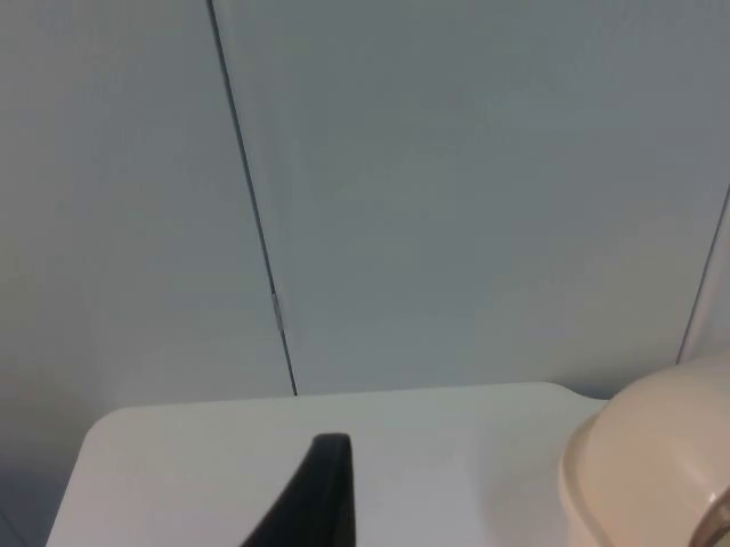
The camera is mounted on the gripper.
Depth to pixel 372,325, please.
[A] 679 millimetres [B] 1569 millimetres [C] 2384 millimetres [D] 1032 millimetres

A

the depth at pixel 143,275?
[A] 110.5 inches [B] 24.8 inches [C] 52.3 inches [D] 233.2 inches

B

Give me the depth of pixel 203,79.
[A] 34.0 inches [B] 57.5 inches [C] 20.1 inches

C

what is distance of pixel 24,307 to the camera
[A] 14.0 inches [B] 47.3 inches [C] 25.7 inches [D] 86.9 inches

C

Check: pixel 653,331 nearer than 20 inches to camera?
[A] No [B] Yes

A

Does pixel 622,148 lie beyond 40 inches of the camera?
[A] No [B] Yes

A

